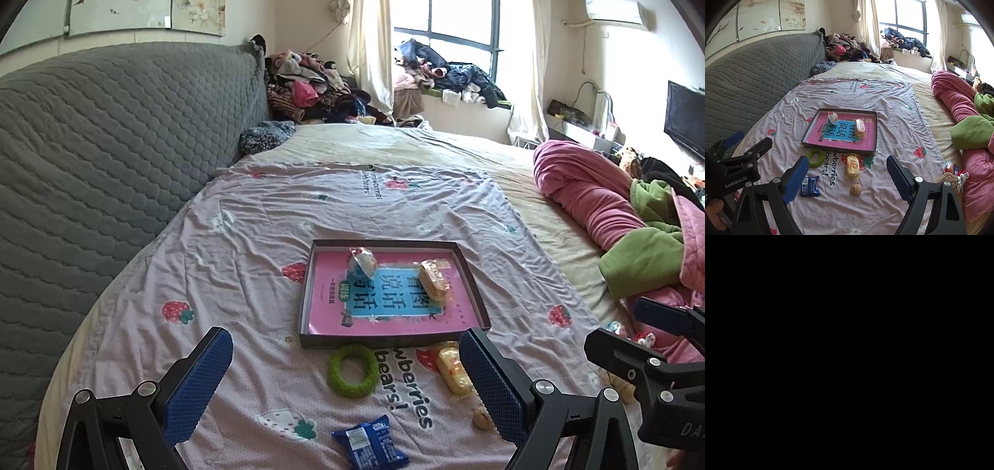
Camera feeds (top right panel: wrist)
Prompt: What does the dark shallow tray located at (839, 147) measure across?
A: 153.2 cm
B: 32.0 cm
C: 14.7 cm
D: 70.1 cm
Response: B

Prompt: For this image, determine the depth of the dark shallow tray located at (839, 147).
A: 66.0 cm
B: 29.5 cm
C: 44.1 cm
Response: C

Prompt: Can you tell how far the blue packet located at (810, 186) is from the camera?
A: 3.1 cm
B: 6.6 cm
C: 14.2 cm
D: 30.4 cm
Response: D

